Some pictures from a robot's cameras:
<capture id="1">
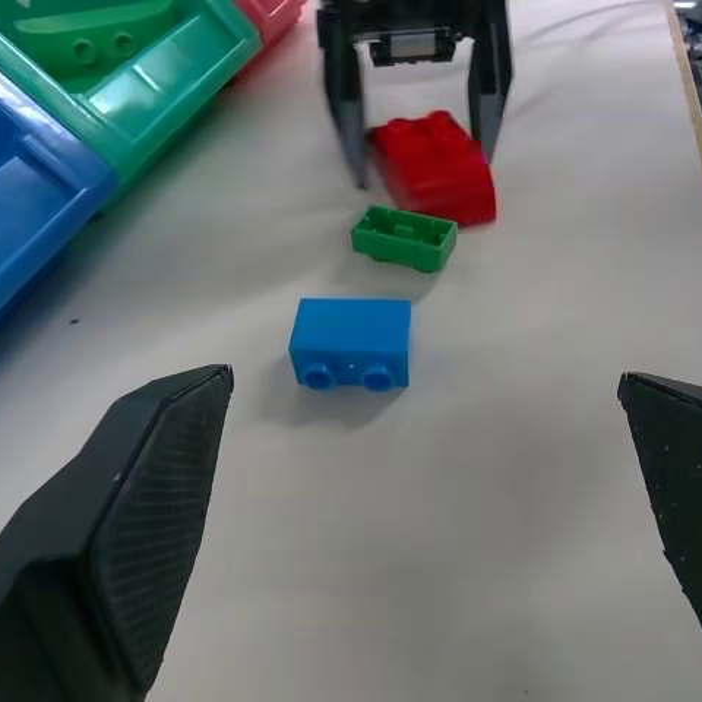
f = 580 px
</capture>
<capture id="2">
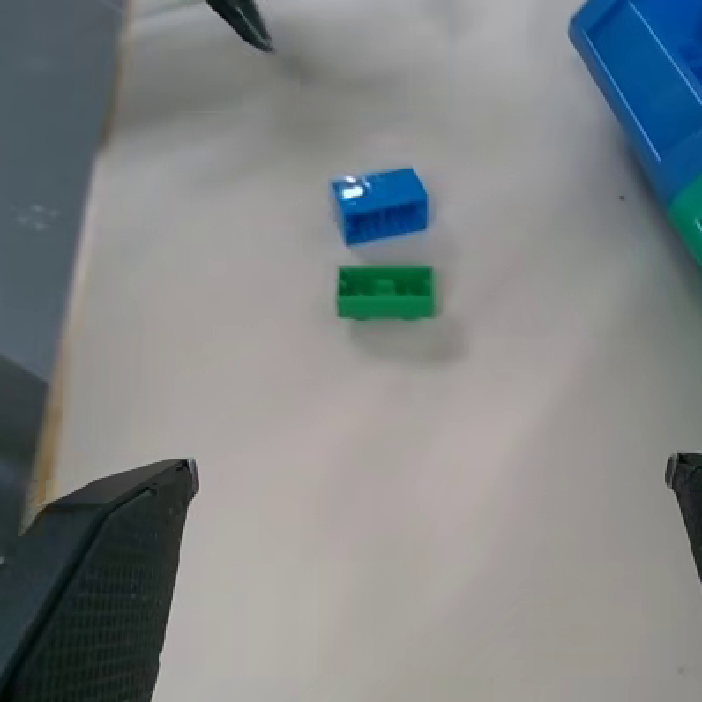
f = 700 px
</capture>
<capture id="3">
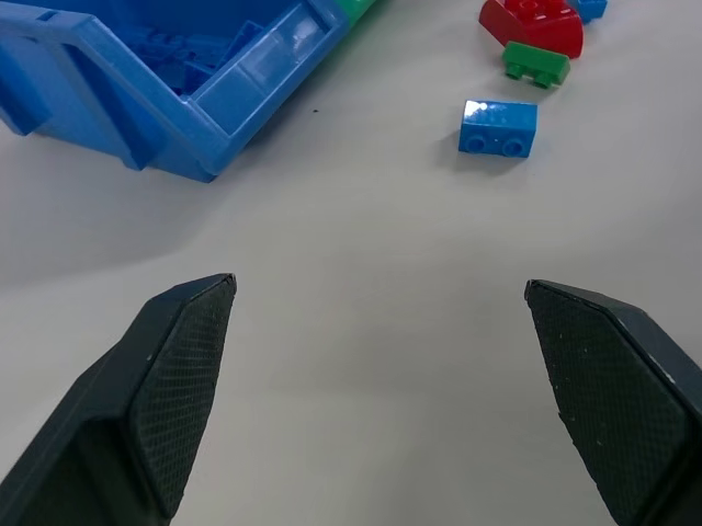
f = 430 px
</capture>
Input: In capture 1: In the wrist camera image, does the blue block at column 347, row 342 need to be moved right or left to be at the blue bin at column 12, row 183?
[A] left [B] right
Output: [A]
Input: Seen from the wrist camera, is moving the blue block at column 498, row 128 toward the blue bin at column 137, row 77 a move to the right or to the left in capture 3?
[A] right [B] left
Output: [B]
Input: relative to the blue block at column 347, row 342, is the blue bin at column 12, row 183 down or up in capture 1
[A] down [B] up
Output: [B]
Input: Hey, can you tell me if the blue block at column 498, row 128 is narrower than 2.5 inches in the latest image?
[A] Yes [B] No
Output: [A]
